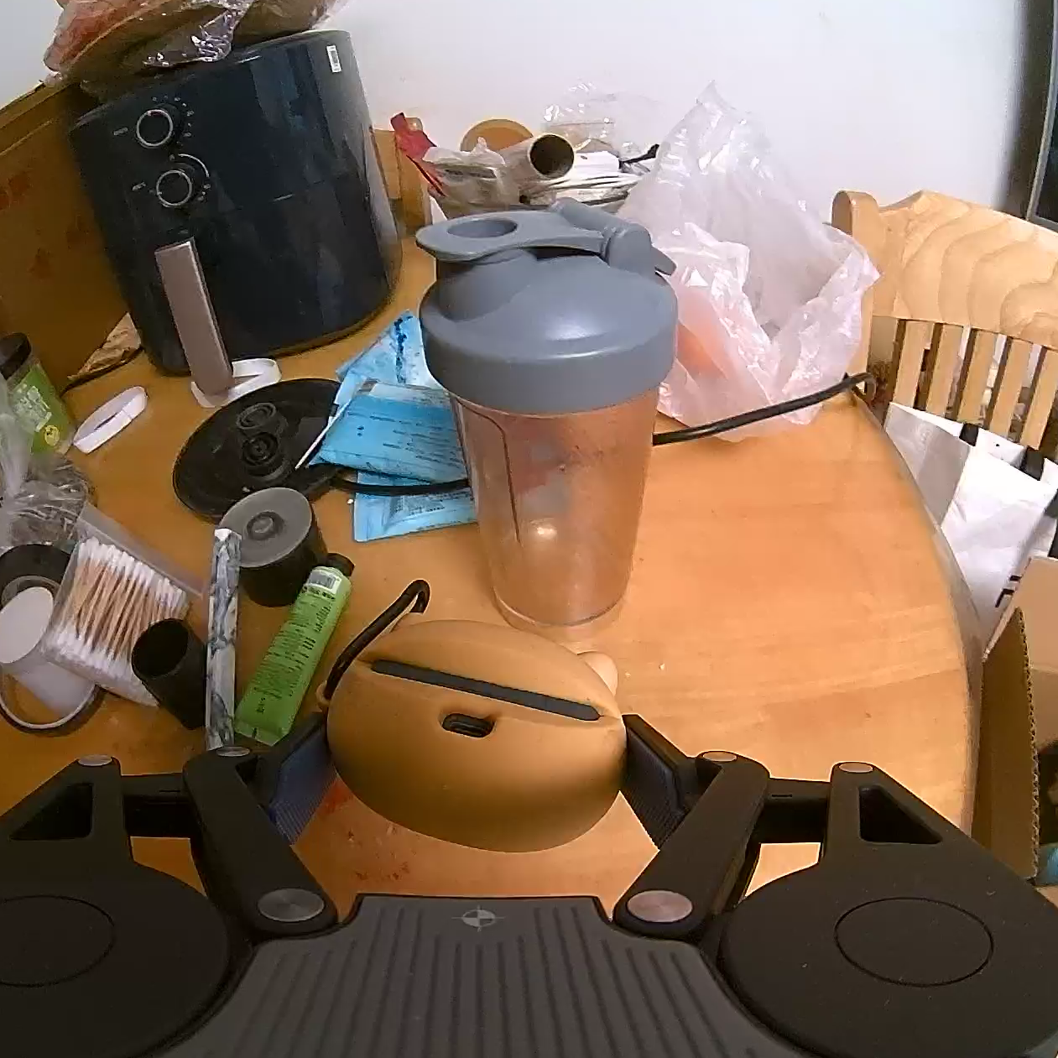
If this photo were printed as a transparency, would the black cup at (169, 657) appear on the right or left when viewed face-up?
left
Should the operator aim the camera further left or right to push the black cup at (169, 657) out of the frame sooner?
right
